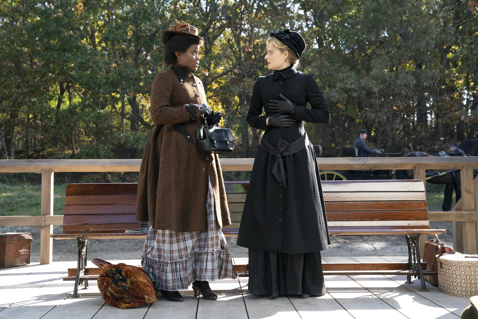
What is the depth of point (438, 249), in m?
3.11
